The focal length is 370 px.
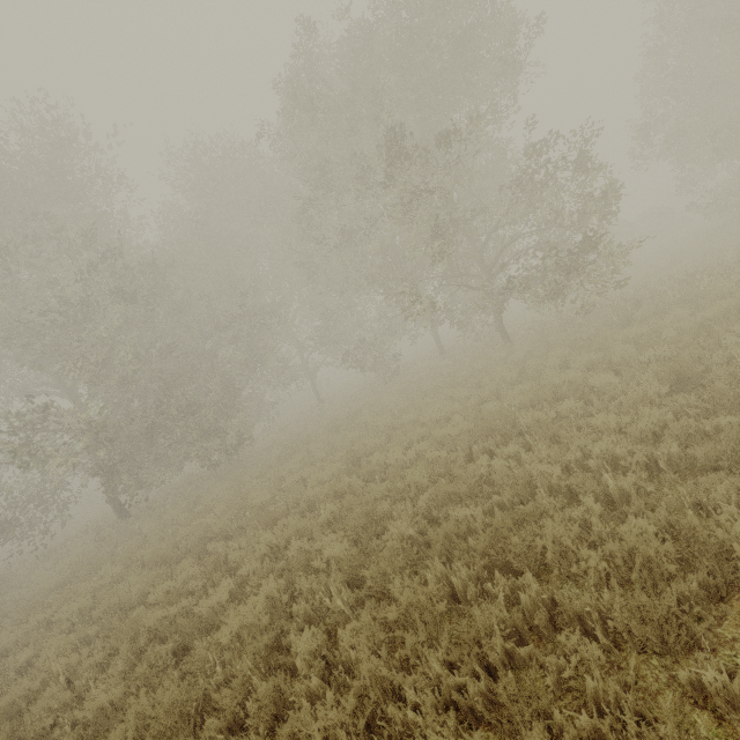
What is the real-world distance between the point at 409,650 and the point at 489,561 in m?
1.56

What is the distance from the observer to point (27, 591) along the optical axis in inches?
476

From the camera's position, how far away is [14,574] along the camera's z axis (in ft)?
56.4

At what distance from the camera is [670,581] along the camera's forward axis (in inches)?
140

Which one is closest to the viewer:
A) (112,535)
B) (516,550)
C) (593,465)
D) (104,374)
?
(516,550)

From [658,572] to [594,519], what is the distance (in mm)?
953

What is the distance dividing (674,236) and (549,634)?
109ft

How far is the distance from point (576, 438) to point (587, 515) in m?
1.77

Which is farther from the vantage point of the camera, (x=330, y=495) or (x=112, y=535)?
(x=112, y=535)

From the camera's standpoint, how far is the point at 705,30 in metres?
16.9

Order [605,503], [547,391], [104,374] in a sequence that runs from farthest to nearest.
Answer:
[104,374] → [547,391] → [605,503]

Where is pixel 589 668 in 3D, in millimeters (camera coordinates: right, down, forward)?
(1777, 2423, 3000)

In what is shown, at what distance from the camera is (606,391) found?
7.56 meters

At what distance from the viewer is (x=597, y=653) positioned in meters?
2.86

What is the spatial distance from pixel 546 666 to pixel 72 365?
52.3ft

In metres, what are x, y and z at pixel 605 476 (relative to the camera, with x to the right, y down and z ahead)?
(3.16, 1.44, 4.98)

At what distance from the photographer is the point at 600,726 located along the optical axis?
2.53m

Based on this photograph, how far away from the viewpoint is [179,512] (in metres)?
13.9

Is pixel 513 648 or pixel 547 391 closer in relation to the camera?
pixel 513 648

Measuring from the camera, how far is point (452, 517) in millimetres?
5082

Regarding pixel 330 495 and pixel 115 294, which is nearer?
pixel 330 495

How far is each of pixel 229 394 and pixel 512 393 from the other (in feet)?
47.1

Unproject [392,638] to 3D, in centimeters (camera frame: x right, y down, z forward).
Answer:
(26, 309, 425)
